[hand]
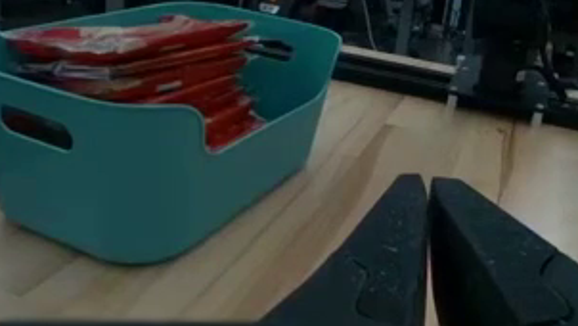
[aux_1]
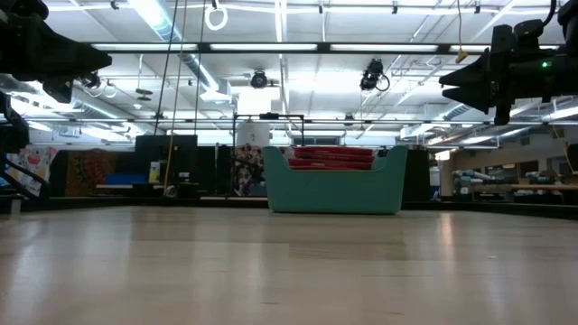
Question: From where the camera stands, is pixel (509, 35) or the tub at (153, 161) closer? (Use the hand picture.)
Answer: That would be the tub at (153, 161).

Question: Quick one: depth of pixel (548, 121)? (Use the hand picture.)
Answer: I'd estimate 72.3 cm.

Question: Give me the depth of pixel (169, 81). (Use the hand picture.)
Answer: About 46.2 cm from the camera.

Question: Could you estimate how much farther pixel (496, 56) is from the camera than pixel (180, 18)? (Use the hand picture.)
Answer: 21.6 cm more distance.

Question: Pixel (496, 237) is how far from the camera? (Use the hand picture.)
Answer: Maybe 7.7 cm.

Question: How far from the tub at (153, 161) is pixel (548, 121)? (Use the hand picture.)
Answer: The distance is about 52.7 cm.

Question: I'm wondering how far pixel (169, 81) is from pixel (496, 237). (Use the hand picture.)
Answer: Best guess: 40.6 cm.

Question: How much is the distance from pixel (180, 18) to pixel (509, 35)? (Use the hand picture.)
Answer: My estimate is 40.3 cm.

